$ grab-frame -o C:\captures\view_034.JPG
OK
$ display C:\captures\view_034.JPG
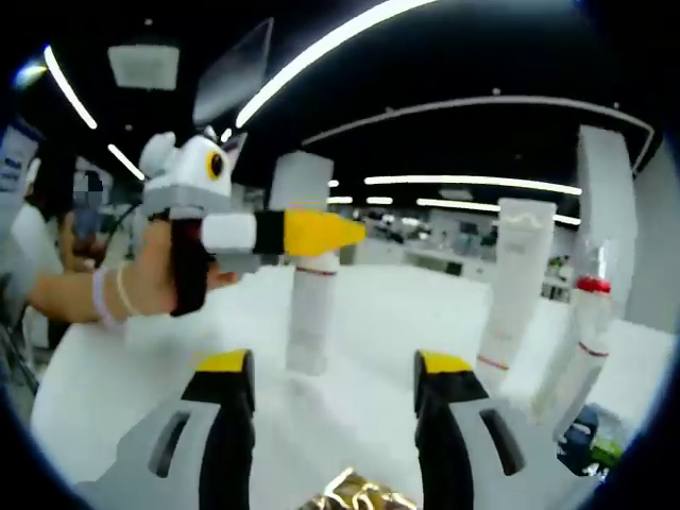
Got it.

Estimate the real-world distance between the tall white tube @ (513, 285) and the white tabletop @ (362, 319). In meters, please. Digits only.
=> 0.23
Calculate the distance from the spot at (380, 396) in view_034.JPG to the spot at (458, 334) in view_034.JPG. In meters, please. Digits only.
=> 0.21
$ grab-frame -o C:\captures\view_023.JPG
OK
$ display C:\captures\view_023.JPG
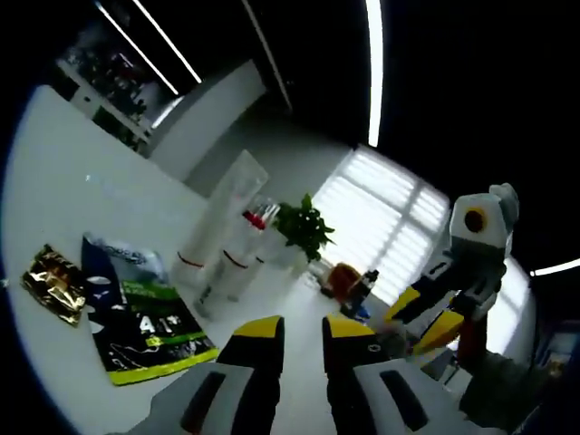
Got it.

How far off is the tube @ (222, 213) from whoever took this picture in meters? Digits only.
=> 0.22
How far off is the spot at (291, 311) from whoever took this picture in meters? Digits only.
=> 0.42
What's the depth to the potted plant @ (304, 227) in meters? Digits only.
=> 0.97
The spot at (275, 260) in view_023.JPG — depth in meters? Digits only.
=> 0.90
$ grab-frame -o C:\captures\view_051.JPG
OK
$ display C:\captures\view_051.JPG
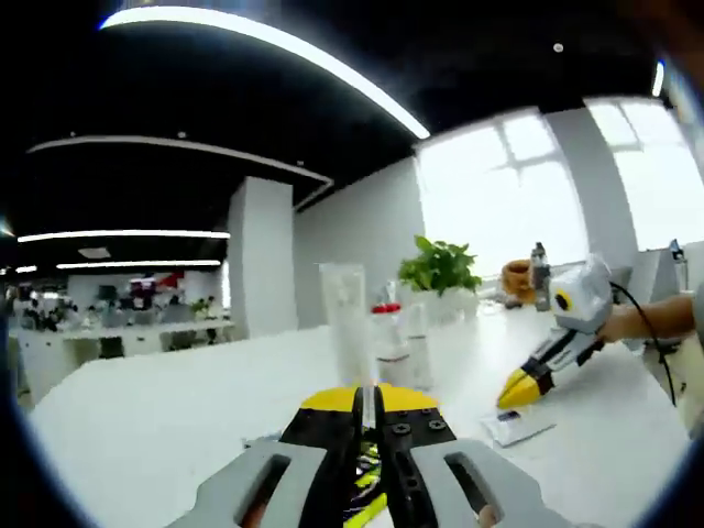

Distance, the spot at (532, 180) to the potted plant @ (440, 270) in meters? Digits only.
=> 1.86
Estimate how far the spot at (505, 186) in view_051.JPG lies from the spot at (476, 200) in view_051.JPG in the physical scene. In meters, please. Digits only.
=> 0.36
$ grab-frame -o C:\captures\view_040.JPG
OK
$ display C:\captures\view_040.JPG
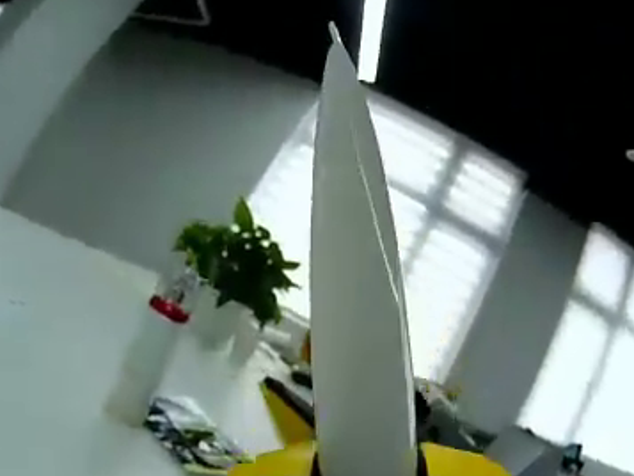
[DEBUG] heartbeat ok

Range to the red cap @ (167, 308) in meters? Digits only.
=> 0.32
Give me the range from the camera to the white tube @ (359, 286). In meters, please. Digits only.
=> 0.09
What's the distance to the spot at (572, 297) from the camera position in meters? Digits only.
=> 2.29
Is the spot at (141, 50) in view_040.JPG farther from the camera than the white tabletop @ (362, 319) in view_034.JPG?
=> Yes
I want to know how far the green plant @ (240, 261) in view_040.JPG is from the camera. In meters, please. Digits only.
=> 0.97
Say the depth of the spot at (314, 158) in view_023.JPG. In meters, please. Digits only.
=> 2.71
